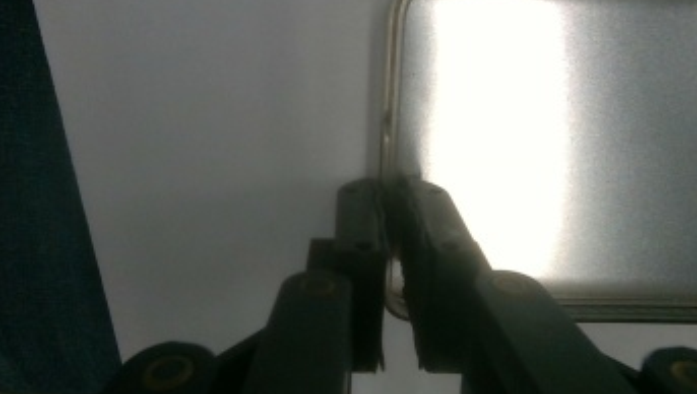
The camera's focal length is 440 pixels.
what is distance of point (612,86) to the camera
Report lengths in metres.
0.106 metres
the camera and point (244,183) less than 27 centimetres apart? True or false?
true
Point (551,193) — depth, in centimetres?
11.5 centimetres
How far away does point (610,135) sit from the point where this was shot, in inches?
4.3 inches
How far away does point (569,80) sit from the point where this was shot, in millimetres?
105 millimetres
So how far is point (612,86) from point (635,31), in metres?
0.013 metres
